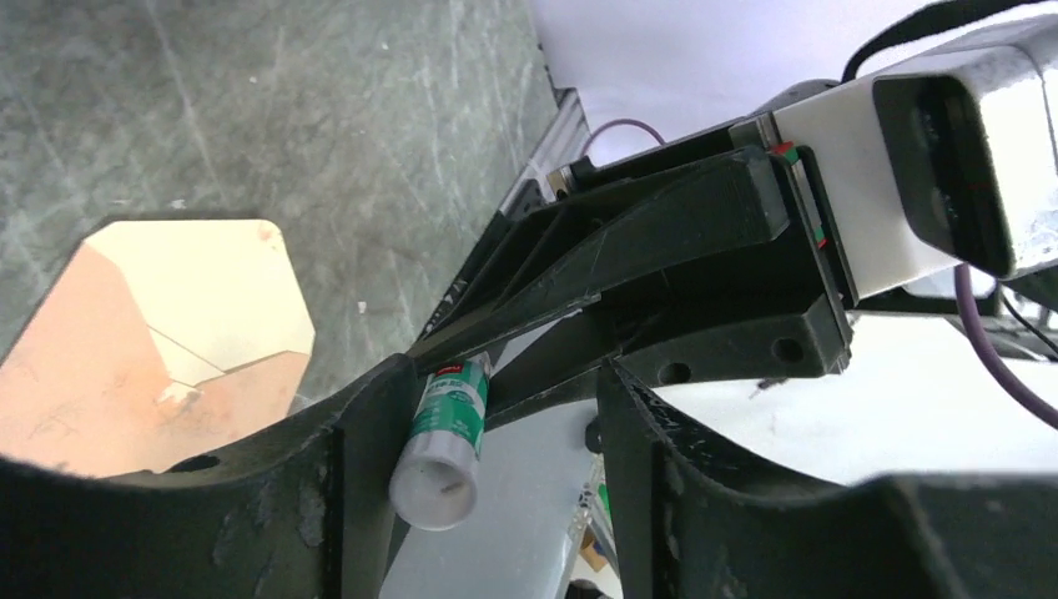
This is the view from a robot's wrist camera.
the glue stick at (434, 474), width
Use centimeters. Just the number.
1.7
